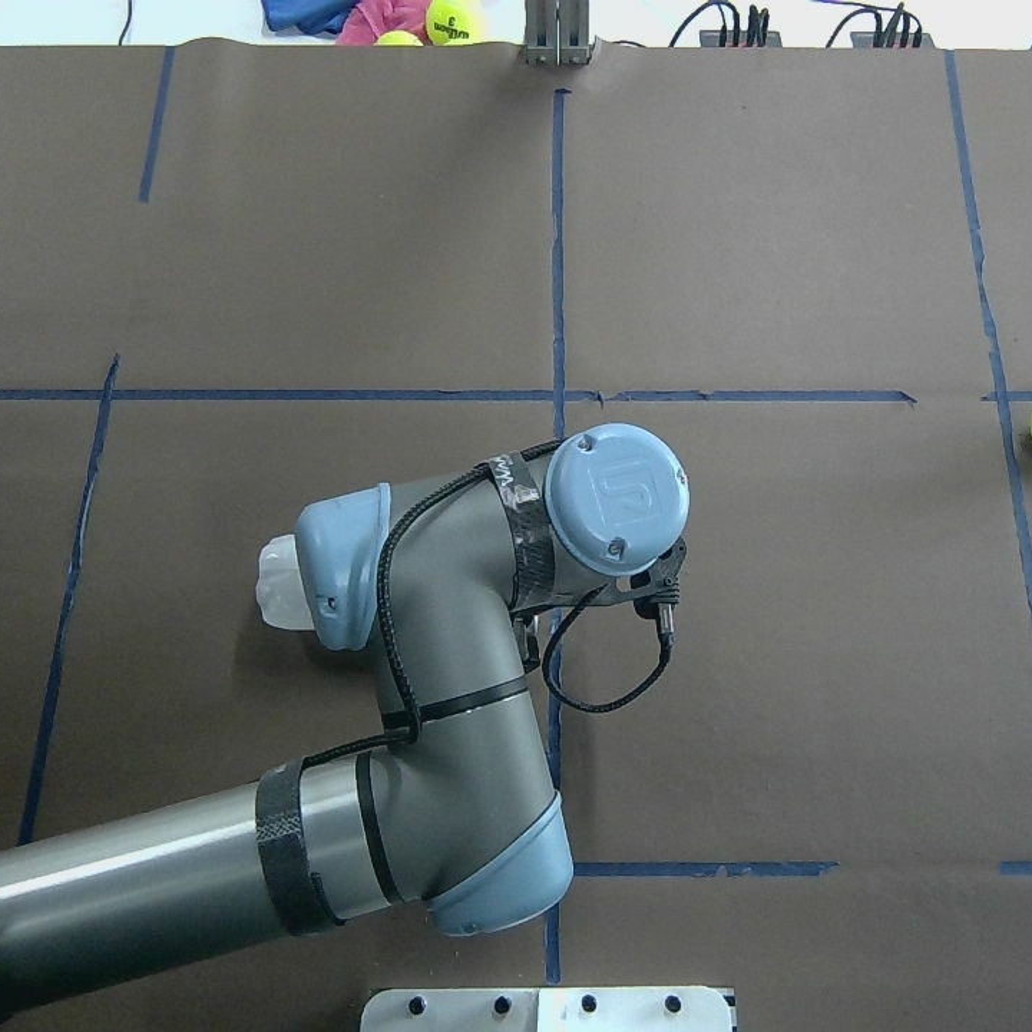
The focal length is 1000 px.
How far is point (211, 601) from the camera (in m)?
0.828
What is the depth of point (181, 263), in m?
0.941
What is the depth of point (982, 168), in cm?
98.5
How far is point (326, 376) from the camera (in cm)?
90.0
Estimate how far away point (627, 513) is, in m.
0.496
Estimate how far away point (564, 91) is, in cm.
102.0
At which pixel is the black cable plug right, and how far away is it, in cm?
(902, 30), 112.6 cm
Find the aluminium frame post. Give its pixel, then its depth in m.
(556, 32), 0.990 m
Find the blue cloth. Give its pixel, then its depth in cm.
(323, 16), 117.1 cm
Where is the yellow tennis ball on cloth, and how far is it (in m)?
(447, 22), 1.121 m
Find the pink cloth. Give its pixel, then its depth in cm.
(367, 20), 115.9 cm
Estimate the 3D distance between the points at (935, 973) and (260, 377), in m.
0.734
